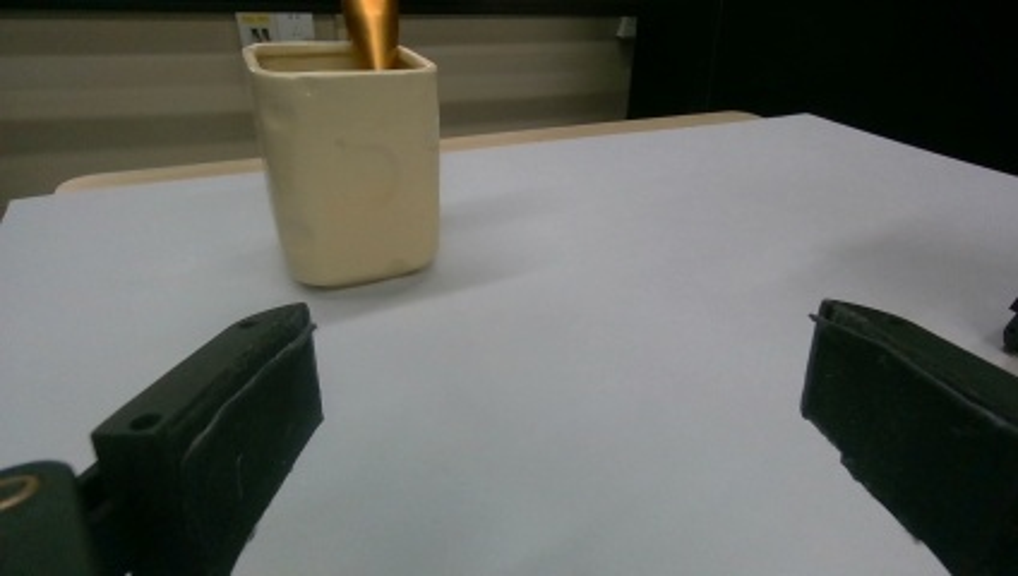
> From this photo, how wide is the cream cup in cm?
7.9cm
> Along whichever side is longest, how long is the cream cup in cm?
13.1cm
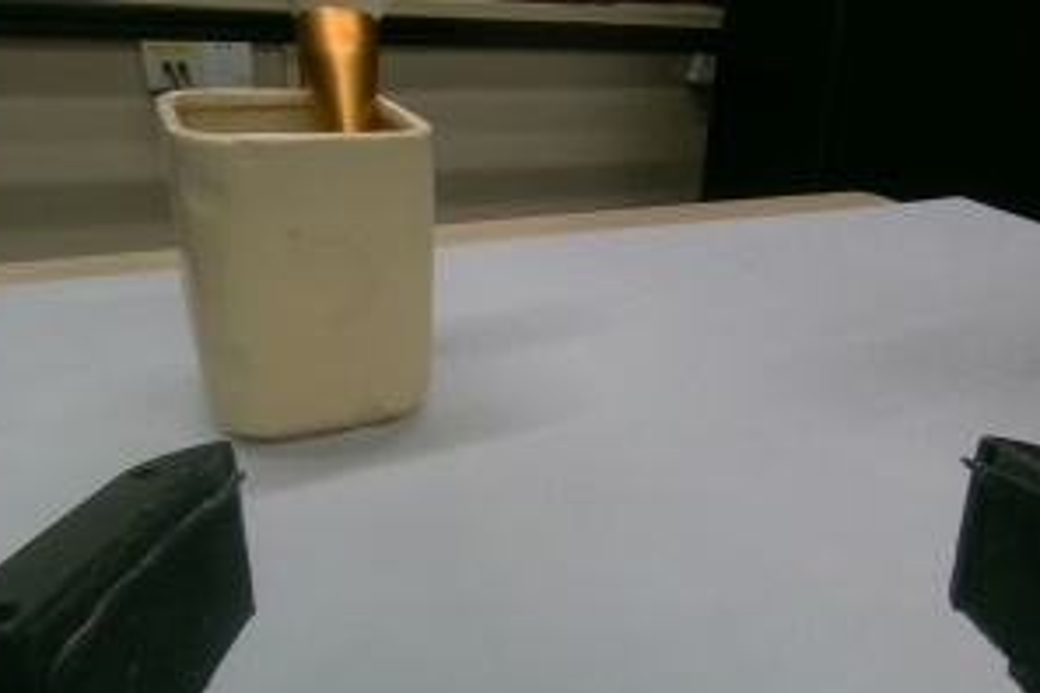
> From this photo, how wide is the cup in cm?
8.1cm
> Along whichever side is longest, how long is the cup in cm?
13.2cm
